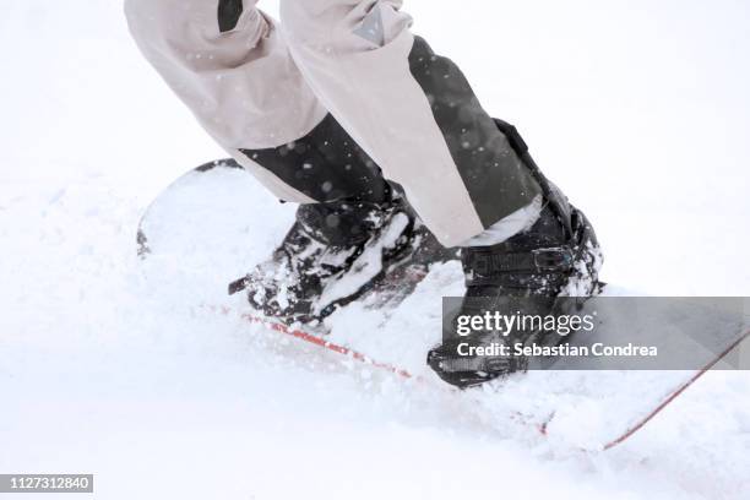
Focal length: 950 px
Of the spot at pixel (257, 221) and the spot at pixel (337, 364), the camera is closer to the spot at pixel (337, 364).
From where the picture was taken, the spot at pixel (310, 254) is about 1.73 m away.
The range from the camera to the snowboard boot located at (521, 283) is 1.44 m.
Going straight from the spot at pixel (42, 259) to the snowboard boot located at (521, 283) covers 1.06 m.
